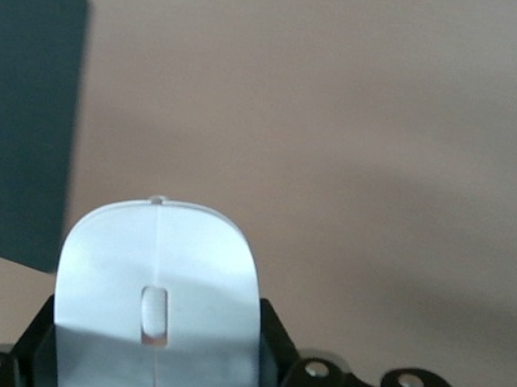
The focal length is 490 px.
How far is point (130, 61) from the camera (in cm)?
31.7
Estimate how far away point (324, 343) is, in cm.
33.4
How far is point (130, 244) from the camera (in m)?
0.12
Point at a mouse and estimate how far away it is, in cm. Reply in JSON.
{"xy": [156, 293], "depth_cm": 12.5}
